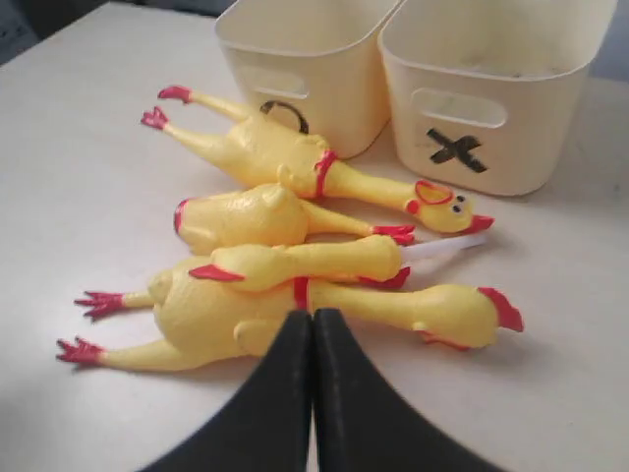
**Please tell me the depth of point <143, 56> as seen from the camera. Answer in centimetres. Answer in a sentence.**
From where the picture was taken, point <143, 56> is about 80.7 cm away.

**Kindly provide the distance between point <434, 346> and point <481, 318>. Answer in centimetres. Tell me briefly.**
Straight-line distance, point <434, 346> to point <481, 318>: 5.3 cm.

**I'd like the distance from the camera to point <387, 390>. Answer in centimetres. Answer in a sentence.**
The depth of point <387, 390> is 8.0 cm.

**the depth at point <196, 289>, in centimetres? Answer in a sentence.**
Measured from the camera, point <196, 289> is 36.7 cm away.

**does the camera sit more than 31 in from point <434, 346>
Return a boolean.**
False

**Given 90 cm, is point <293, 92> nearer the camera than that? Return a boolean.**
True

